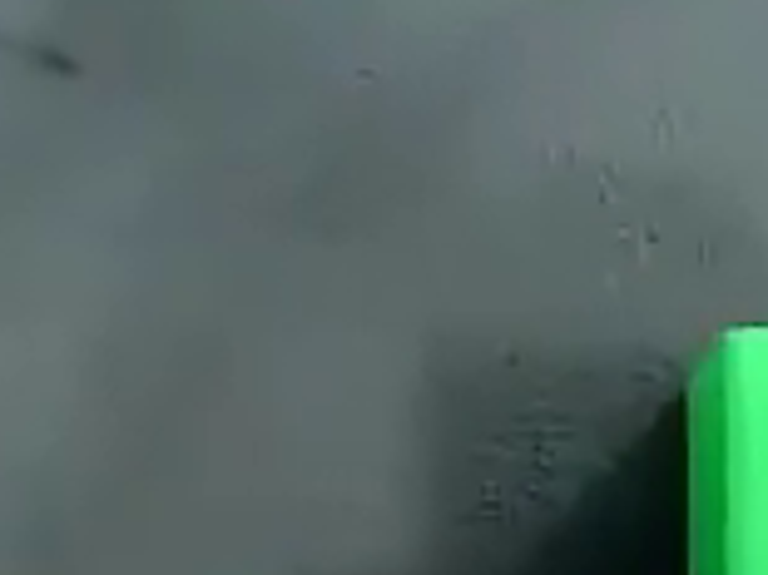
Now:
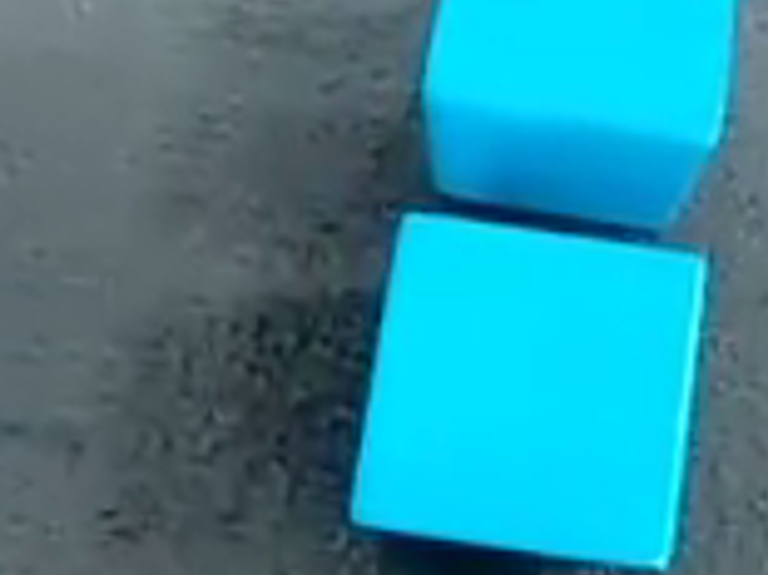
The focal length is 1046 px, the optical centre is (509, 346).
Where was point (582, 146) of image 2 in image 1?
out of view
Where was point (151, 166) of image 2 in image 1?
out of view
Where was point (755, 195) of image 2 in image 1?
out of view
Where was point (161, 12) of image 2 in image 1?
out of view
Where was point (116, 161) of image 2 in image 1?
out of view
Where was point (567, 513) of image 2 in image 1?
out of view
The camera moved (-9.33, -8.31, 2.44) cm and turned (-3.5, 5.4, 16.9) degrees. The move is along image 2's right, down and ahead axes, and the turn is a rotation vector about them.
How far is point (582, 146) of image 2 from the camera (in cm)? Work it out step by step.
Same point in image 1: out of view, so can't triangulate
Depth by eye: about 10.7 cm
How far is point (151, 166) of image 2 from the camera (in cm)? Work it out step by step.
Same point in image 1: out of view, so can't triangulate
Depth by eye: about 13.1 cm
